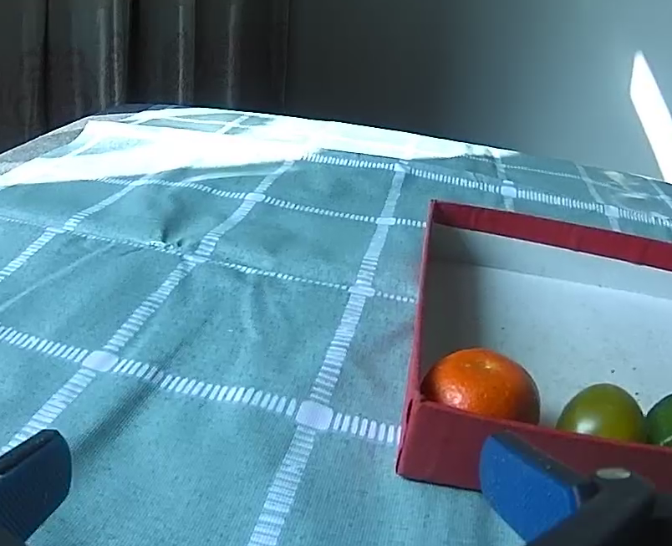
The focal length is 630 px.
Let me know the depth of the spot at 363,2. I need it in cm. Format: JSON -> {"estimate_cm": 120.1}
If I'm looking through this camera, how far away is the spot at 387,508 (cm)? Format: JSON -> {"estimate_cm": 19.2}
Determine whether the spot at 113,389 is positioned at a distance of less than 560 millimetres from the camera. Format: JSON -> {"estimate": true}
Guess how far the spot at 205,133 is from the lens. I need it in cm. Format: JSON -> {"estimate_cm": 57.1}
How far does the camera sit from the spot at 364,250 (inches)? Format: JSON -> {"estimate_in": 14.5}
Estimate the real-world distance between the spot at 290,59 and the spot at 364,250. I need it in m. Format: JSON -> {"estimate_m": 1.054}
